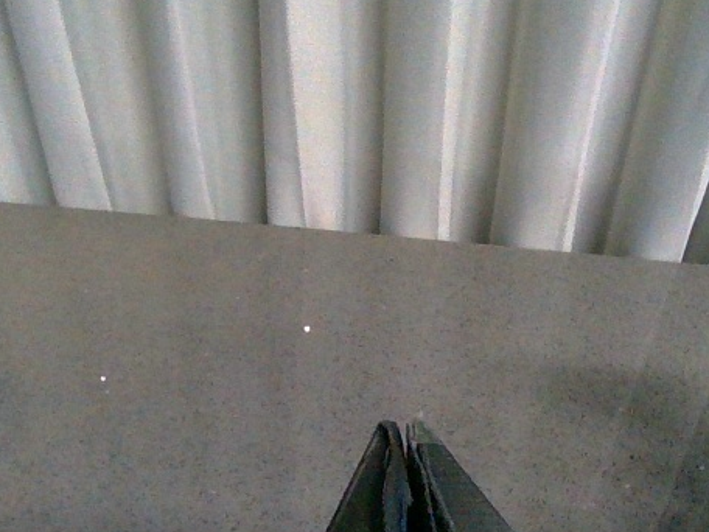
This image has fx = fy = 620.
What is the depth value of the point at 554,22? Use a full sentence.
The point at 554,22 appears at a camera distance of 58.5 centimeters.

What distance separates the pleated white curtain at 313,69 from the camera? Use a full sentence.
The distance between the camera and the pleated white curtain at 313,69 comes out to 63.8 centimeters.

Camera distance of the point at 285,5? Use a full sentence.
The range from the camera to the point at 285,5 is 59.5 centimeters.

Of the two, the point at 490,313 and the point at 562,380, which is closest to the camera? Use a full sentence.
Of the two, the point at 490,313 and the point at 562,380, the one nearest the camera is the point at 562,380.

How far from the camera would you say the point at 708,119 is? Use a full sentence.
The z-distance from the camera to the point at 708,119 is 59.9 centimeters.

How far from the camera would you say the point at 363,167 is? Tell me briefly.
The point at 363,167 is at a depth of 71.4 centimeters.

What is the depth value of the point at 313,475? Use a full sentence.
Measured from the camera, the point at 313,475 is 40.5 centimeters away.

